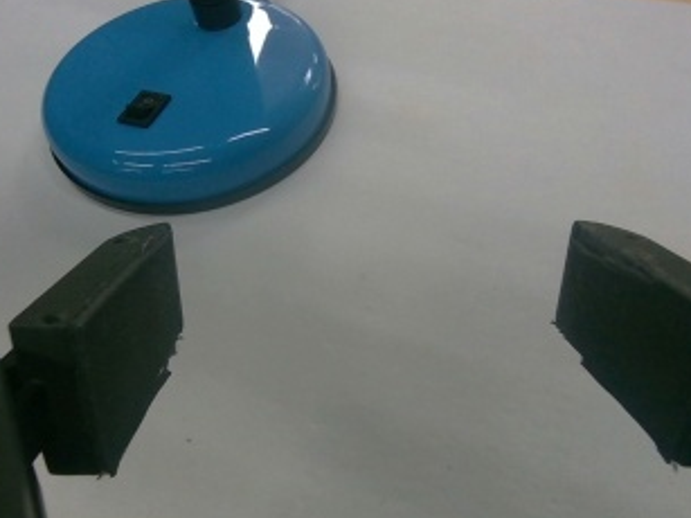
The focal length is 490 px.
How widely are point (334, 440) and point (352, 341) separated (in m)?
0.035

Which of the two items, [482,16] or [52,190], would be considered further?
[482,16]

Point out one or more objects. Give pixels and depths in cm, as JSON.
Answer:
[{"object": "small black switch", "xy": [142, 109], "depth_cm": 21.1}]

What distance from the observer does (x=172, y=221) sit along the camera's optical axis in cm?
20.9

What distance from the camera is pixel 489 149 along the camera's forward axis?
22.5 centimetres

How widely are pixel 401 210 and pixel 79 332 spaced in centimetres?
15.8

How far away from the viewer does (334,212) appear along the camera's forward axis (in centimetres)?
20.8

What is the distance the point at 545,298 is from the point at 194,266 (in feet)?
0.447

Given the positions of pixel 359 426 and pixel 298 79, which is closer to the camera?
pixel 359 426

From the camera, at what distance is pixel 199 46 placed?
9.31 inches

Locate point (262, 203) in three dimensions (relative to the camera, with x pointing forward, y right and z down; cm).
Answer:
(21.3, -3.6, -2.4)

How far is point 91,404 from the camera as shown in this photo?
6.7cm

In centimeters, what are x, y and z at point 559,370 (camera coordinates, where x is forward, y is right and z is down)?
(16.8, 7.3, 3.8)

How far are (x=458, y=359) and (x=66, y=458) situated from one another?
12.9 centimetres

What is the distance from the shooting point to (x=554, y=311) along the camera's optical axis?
0.590ft

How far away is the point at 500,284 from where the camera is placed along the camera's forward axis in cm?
18.6

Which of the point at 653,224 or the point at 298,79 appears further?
the point at 298,79

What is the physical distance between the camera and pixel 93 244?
0.671 ft
